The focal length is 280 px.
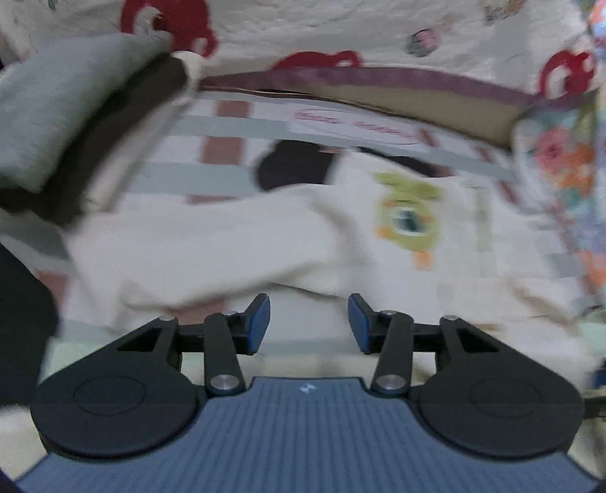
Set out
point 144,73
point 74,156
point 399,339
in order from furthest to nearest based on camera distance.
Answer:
point 144,73 → point 74,156 → point 399,339

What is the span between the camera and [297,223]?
361mm

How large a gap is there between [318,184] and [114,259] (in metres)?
0.295

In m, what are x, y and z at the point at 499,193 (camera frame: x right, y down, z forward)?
(0.439, -0.115, 0.525)

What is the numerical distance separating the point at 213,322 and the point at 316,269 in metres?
0.237

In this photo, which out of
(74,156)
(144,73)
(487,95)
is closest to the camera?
(74,156)

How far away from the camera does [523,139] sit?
0.582 metres

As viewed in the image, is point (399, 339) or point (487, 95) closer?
point (399, 339)

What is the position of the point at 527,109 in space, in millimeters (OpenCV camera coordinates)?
(600, -365, 518)

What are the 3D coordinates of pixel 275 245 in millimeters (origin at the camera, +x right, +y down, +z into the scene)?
(-36, 1, 335)

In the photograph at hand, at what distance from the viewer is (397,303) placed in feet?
1.052

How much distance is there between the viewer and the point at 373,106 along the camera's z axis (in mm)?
548

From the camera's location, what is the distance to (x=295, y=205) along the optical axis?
378 mm

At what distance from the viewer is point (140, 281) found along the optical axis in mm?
272

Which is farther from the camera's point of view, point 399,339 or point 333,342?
point 333,342

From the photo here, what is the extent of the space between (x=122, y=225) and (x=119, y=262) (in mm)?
57

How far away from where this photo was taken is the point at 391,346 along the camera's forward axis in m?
0.077

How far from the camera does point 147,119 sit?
0.357 metres

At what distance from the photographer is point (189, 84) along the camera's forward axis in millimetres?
441

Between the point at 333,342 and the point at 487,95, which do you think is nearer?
the point at 333,342

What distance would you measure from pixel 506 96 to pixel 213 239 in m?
0.729

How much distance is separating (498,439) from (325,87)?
1.972ft

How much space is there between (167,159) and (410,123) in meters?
0.533
